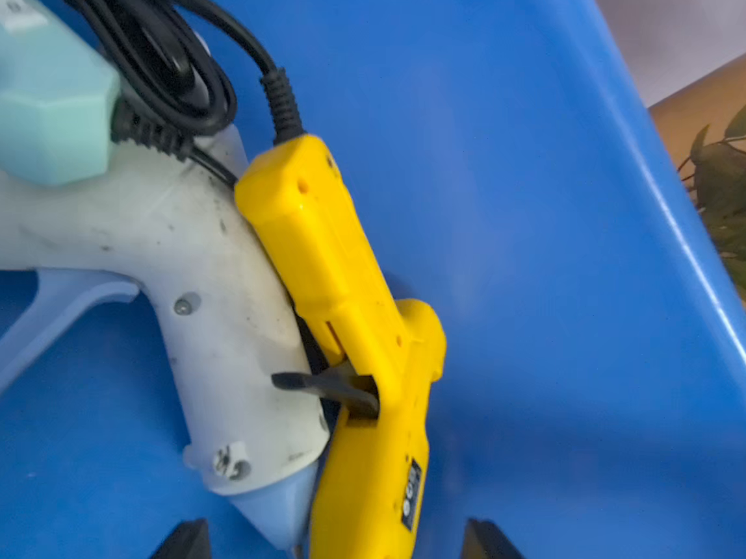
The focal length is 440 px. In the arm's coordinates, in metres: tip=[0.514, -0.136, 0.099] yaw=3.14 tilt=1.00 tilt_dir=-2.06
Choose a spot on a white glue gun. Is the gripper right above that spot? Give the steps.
White glue gun: pixel (108, 223)
Going straight down, the gripper lands at: (239, 511)
Offset right in the image ≈ -0.049 m
Offset up in the image ≈ 0.068 m
Image right, in the arm's axes = (cos(yaw), sin(yaw)) = (cos(3.14), sin(3.14)) = (-1.000, 0.002)
Image up, in the arm's axes = (-sin(yaw), cos(yaw)) = (-0.002, -1.000)
Move = offset right × image right + offset up × image up = -0.049 × (-1.000, 0.002) + 0.068 × (-0.002, -1.000) = (0.049, -0.068) m
Target = tip + move = (0.514, -0.136) + (0.049, -0.068) = (0.563, -0.204) m
Length of the move = √(0.049² + (-0.068)²) = 0.084 m
Lined up (within 0.02 m)? 0.084 ≥ 0.02, so no
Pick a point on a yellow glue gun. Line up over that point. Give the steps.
Yellow glue gun: pixel (346, 276)
Going straight down, the gripper lands at: (239, 511)
Offset right in the image ≈ 0.015 m
Offset up in the image ≈ 0.062 m
Image right, in the arm's axes = (cos(yaw), sin(yaw)) = (cos(3.14), sin(3.14)) = (-1.000, 0.002)
Image up, in the arm's axes = (-sin(yaw), cos(yaw)) = (-0.002, -1.000)
Move = offset right × image right + offset up × image up = 0.015 × (-1.000, 0.002) + 0.062 × (-0.002, -1.000) = (-0.015, -0.062) m
Target = tip + move = (0.514, -0.136) + (-0.015, -0.062) = (0.499, -0.198) m
Length of the move = √((-0.015)² + (-0.062)²) = 0.064 m
Lined up to begin with (within 0.02 m)? 0.064 ≥ 0.02, so no
